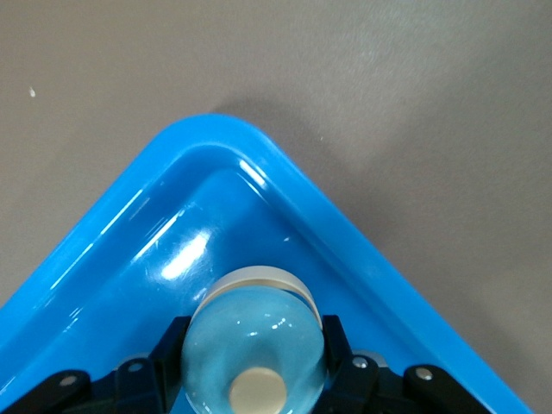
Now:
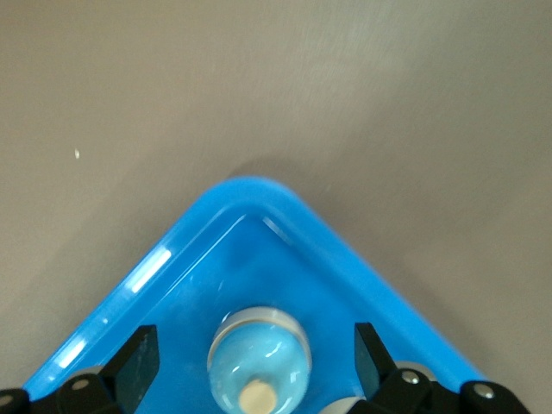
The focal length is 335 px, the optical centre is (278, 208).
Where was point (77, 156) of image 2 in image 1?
[32, 94]
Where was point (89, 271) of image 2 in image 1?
[50, 227]
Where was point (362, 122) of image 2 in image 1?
[365, 54]
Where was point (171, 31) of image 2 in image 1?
out of view
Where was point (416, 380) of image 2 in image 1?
on the gripper
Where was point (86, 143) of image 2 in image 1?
[42, 80]
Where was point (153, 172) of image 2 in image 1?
[116, 115]
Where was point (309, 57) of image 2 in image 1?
out of view
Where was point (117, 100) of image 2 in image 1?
[75, 28]
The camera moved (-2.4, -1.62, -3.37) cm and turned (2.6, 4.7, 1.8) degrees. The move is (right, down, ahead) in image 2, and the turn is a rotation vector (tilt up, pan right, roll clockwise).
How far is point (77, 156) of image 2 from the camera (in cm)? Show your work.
In image 1: (32, 94)
Lens distortion: small
Corrected for the turn = (32, 94) rotated by (-2.6, -4.7, -1.8) degrees = (-13, 112)
Disparity in x = -13 - 77 = -90 px
Pixels from centre = -13 - 278 = -291 px
Depth = (focal length × move right - pixels from centre × move ahead) / disparity = (335 × (-2.4) - (-291) × (-3.37)) / (-90) = (-804 - 980.67) / (-90) = -1784.67 / (-90) = 19.8 cm
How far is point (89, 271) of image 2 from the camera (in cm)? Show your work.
In image 1: (50, 227)
Lens distortion: small
Corrected for the turn = (50, 227) rotated by (-2.6, -4.7, -1.8) degrees = (7, 252)
Disparity in x = 7 - 89 = -82 px
Pixels from centre = 7 - 278 = -271 px
Depth = (focal length × move right - pixels from centre × move ahead) / disparity = (335 × (-2.4) - (-271) × (-3.37)) / (-82) = (-804 - 913.27) / (-82) = -1717.27 / (-82) = 20.9 cm
